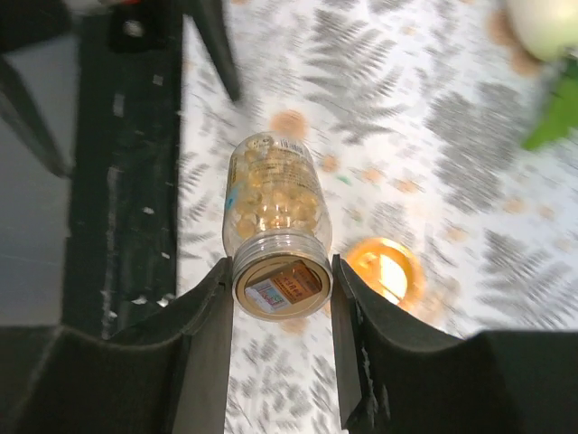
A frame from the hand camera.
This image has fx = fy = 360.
Q: Could you figure out which of the bottle near <275, 208> and the spot at pixel <399, 229> is farther away?
A: spot at pixel <399, 229>
Q: Could you figure out which of the spot at pixel <536, 158> and the spot at pixel <88, 43> is farther away?
A: spot at pixel <88, 43>
Q: What's the z-distance of the spot at pixel <352, 98> from the camera, in centimetres?
A: 36
Q: camera to the spot at pixel <189, 103> distance pls
[centimetres]
A: 38
Q: Camera-to-spot at pixel <211, 205> range, in centimetres?
A: 36
